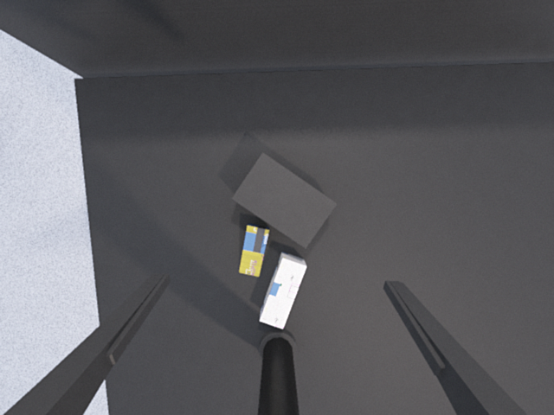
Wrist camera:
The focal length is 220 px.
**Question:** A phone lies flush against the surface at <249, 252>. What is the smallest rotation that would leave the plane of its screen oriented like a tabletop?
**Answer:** 17 deg

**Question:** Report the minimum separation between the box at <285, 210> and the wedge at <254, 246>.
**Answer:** 16 mm

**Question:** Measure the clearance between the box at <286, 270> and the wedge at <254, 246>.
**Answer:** 32 mm

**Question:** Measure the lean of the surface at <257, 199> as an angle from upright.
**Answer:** 90 deg

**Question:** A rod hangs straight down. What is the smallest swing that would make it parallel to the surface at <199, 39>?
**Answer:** 0 deg

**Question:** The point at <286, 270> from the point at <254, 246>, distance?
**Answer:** 88 mm

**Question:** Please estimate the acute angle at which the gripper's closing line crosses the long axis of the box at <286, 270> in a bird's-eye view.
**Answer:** 72 deg

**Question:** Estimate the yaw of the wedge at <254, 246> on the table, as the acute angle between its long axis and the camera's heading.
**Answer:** 15 deg

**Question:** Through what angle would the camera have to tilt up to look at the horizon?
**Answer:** 86 deg

